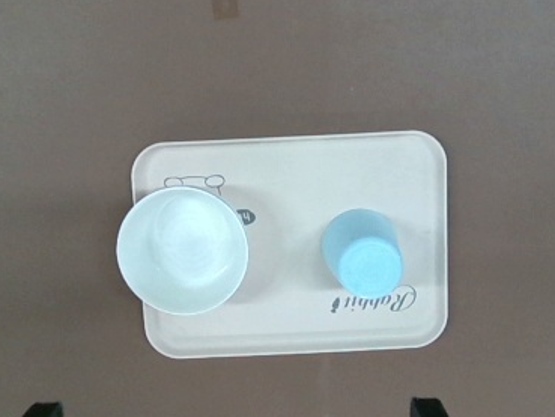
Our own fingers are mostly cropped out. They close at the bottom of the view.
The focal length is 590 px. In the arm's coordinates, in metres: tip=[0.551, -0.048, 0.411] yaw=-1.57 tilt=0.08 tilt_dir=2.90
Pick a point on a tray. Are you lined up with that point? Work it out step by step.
Tray: pixel (288, 161)
Spot straight below the gripper: (275, 182)
Offset right in the picture ≈ 0.013 m
Offset up in the picture ≈ 0.020 m
Picture right, in the arm's axes = (cos(yaw), sin(yaw)) = (cos(-1.57), sin(-1.57)) = (0.001, -1.000)
Picture up, in the arm's axes = (-sin(yaw), cos(yaw)) = (1.000, 0.001)
Move = offset right × picture right + offset up × picture up = 0.013 × (0.001, -1.000) + 0.020 × (1.000, 0.001) = (0.020, -0.013) m
New position = tip + move = (0.551, -0.048) + (0.020, -0.013) = (0.571, -0.061) m
Length of the move = √(0.020² + (-0.013)²) = 0.024 m
Lined up (within 0.02 m)? 0.024 ≥ 0.02, so no
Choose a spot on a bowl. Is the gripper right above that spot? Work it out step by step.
Bowl: pixel (182, 252)
Spot straight below the gripper: (275, 182)
Offset right in the picture ≈ -0.091 m
Offset up in the picture ≈ -0.064 m
Picture right, in the arm's axes = (cos(yaw), sin(yaw)) = (cos(-1.57), sin(-1.57)) = (0.001, -1.000)
Picture up, in the arm's axes = (-sin(yaw), cos(yaw)) = (1.000, 0.001)
Move = offset right × picture right + offset up × picture up = -0.091 × (0.001, -1.000) + (-0.064) × (1.000, 0.001) = (-0.064, 0.091) m
New position = tip + move = (0.551, -0.048) + (-0.064, 0.091) = (0.487, 0.043) m
Length of the move = √((-0.064)² + 0.091²) = 0.111 m
Lined up (within 0.02 m)? 0.111 ≥ 0.02, so no
